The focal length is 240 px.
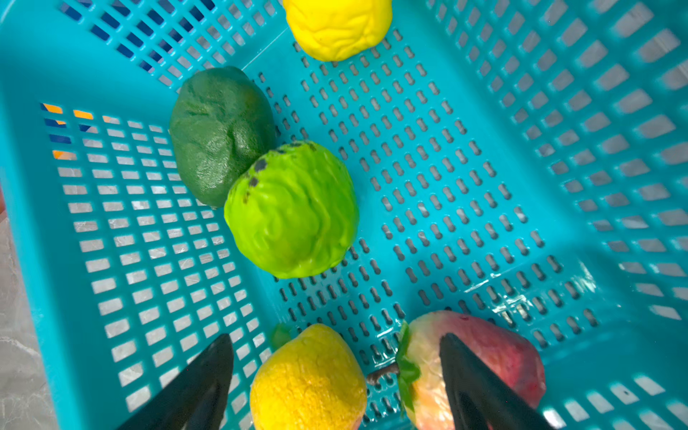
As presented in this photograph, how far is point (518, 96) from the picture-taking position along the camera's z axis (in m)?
0.124

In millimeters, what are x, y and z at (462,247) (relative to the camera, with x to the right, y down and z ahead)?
(79, 21, 152)

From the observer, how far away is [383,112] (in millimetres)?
168

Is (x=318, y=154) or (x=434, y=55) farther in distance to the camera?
(x=434, y=55)

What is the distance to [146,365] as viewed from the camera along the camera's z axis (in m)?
0.117

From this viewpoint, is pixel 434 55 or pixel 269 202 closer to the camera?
pixel 269 202

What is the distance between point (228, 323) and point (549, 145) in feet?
0.695

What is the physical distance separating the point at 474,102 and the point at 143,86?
236 millimetres

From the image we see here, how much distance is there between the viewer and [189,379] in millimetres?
69

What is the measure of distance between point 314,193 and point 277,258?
0.036m

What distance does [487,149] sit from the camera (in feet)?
0.486

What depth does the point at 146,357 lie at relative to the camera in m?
0.119

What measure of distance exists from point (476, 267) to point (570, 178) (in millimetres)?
64

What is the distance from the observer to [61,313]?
10.4 centimetres

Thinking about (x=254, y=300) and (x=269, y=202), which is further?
(x=254, y=300)

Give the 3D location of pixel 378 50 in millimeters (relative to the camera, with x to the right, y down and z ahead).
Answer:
(30, -106, 170)

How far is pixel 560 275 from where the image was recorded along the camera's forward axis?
135 mm
